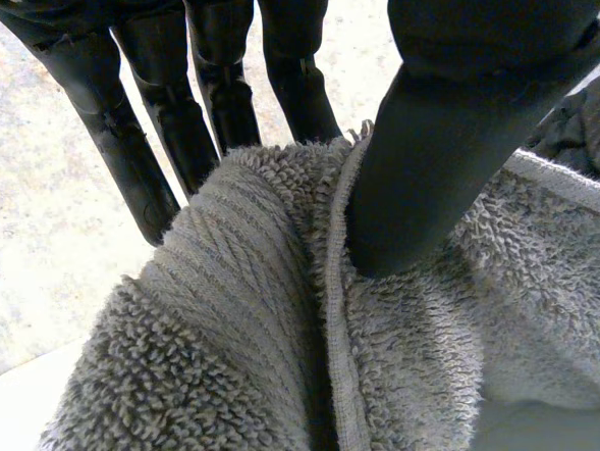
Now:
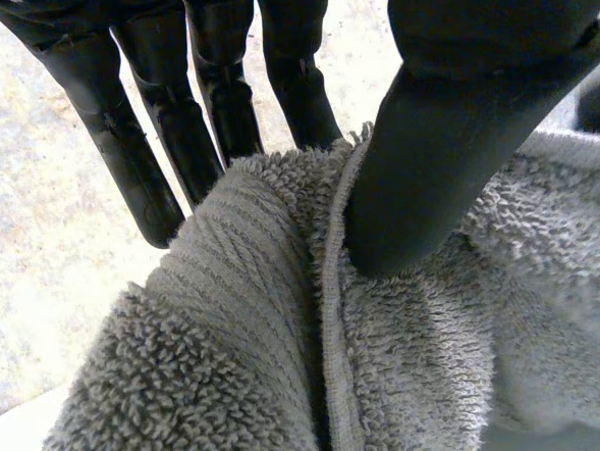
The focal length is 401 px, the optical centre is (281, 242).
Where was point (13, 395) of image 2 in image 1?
[5, 360]
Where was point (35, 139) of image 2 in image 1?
[18, 103]
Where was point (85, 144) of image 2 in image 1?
[69, 109]
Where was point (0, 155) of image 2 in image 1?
out of view
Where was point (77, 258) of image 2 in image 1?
[65, 225]
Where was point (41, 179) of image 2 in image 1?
[25, 144]
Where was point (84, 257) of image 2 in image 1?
[71, 224]
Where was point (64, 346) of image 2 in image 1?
[54, 312]
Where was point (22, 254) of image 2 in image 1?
[9, 221]
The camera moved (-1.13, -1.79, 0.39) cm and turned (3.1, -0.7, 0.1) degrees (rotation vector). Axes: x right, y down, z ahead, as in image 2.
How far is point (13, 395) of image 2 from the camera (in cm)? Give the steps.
In image 1: (5, 360)
Lens distortion: small
Corrected for the turn = (5, 360) rotated by (-3.1, 0.7, -0.1) degrees = (8, 383)
Parallax in y = 383 − 395 = -12 px
Pixels from centre = 383 − 242 = 141 px
Depth = (focal length × move down − pixels from centre × move ahead) / parallax = (401 × (-1.79) − 141 × 0.39) / (-12) = (-717.79 − 54.99) / (-12) = -772.78 / (-12) = 64.4 cm
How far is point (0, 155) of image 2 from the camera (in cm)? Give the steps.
In image 1: out of view, so can't triangulate
Estimated depth ≈ 58.9 cm
